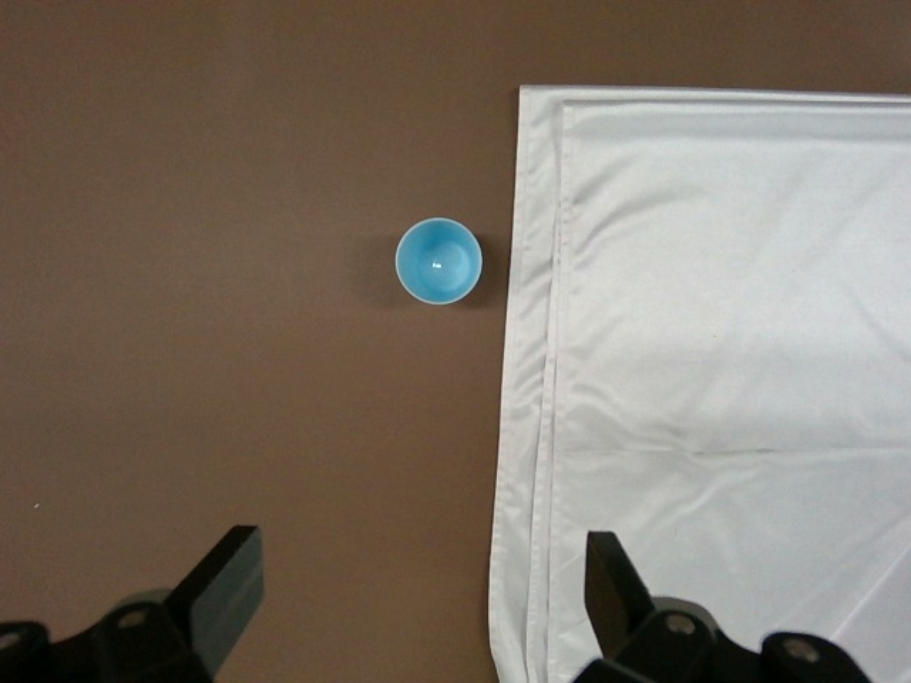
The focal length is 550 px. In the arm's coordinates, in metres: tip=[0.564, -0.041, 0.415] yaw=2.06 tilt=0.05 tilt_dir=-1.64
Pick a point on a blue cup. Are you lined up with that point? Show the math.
Blue cup: pixel (437, 255)
Going straight down, the gripper lands at: (468, 382)
Gap right in the picture ≈ -0.028 m
Gap up in the picture ≈ 0.132 m
Picture right, in the arm's axes = (cos(yaw), sin(yaw)) = (cos(2.06), sin(2.06)) = (-0.470, 0.883)
Picture up, in the arm's axes = (-sin(yaw), cos(yaw)) = (-0.883, -0.470)
Move = gap right × picture right + gap up × picture up = -0.028 × (-0.470, 0.883) + 0.132 × (-0.883, -0.470) = (-0.103, -0.087) m
Goal = tip + move = (0.564, -0.041) + (-0.103, -0.087) = (0.461, -0.128) m
Distance to move = √((-0.103)² + (-0.087)²) = 0.135 m
Lined up (within 0.02 m)? 0.135 ≥ 0.02, so no
